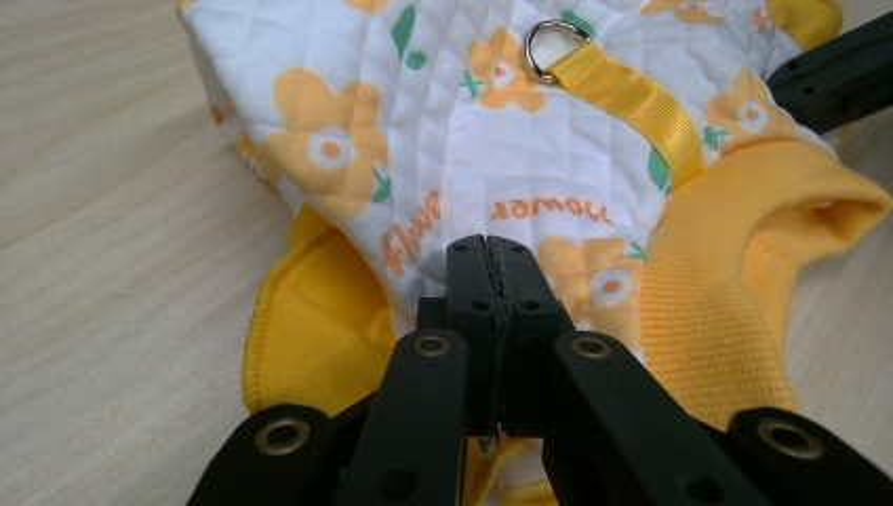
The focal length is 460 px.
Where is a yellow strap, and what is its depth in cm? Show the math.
Pixel: (597, 79)
Endpoints: (573, 51), (700, 168)
Apparent size = sqrt((700 - 573)^2 + (168 - 51)^2) = 173 px
True size: about 5.0 cm
Distance = focal length * true size / apparent size = 460 * 5.0 / 173 = 13.3 cm
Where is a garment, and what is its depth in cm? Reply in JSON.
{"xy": [382, 108], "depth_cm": 10.0}
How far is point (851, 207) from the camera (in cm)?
13.3
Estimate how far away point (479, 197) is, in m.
0.110
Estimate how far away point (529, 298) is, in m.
0.080
